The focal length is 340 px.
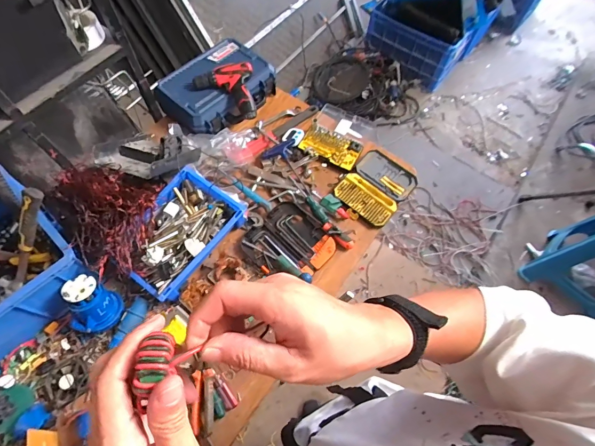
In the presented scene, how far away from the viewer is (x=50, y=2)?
85.6 centimetres

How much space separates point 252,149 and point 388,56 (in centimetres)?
190.2

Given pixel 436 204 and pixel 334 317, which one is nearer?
pixel 334 317

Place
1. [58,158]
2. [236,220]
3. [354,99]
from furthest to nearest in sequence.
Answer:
[354,99], [58,158], [236,220]

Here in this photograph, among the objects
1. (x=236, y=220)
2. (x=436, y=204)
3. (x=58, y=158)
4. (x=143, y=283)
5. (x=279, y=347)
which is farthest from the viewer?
(x=436, y=204)

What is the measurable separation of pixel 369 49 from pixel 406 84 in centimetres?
40.7

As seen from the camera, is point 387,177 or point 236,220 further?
point 387,177

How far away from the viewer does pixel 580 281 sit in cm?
186.4

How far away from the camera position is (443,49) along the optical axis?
2.123 meters

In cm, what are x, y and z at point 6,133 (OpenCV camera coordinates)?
(-77.3, -23.7, 89.4)

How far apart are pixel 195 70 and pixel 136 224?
1.839 ft

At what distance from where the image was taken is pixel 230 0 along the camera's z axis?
1.823 metres

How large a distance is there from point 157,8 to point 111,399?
1.998m

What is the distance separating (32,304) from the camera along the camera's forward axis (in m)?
0.727

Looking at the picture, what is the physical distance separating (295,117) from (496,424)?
1044 mm

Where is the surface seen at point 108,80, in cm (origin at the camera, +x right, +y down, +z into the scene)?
(-75.1, -56.4, 133.7)

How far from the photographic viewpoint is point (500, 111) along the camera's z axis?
243.5cm

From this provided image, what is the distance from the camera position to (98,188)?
78.7cm

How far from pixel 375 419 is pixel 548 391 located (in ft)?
0.700

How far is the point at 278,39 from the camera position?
2.060 meters

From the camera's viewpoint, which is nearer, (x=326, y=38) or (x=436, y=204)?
(x=436, y=204)

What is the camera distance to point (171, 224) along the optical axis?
2.919 feet

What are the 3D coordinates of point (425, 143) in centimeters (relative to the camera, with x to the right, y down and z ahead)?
(87.0, -54.2, 229.0)
